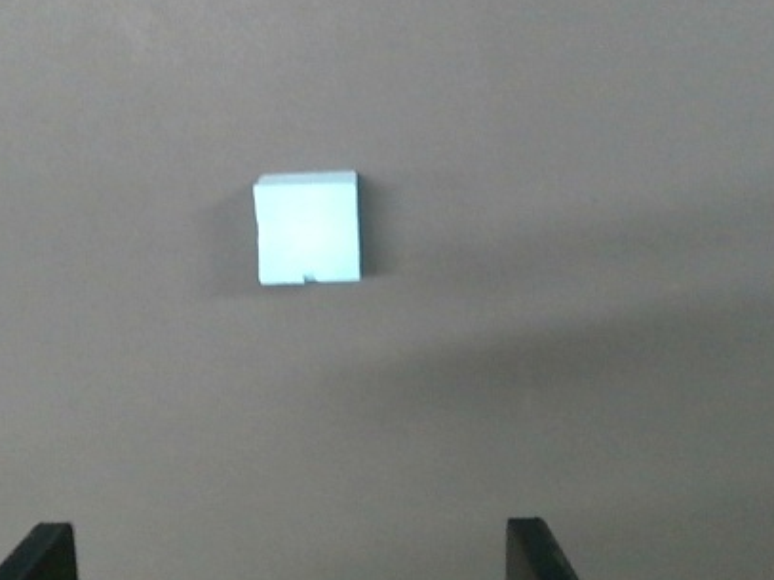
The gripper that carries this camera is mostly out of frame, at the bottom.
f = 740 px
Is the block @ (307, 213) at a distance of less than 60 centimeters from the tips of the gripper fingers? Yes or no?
Yes
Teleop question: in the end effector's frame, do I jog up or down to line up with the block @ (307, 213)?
Up
